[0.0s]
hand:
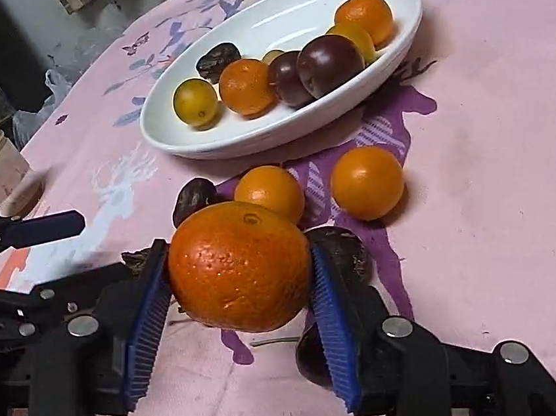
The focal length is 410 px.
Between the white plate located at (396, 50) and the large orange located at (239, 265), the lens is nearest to the large orange.
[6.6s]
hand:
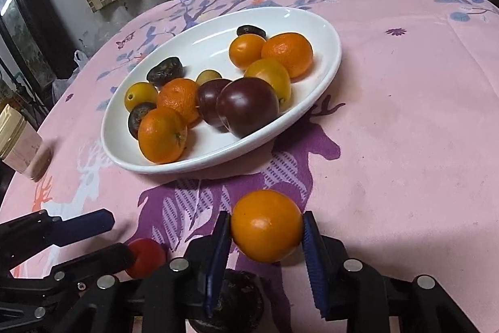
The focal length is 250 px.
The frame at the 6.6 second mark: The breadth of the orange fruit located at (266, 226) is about 3.2 cm.
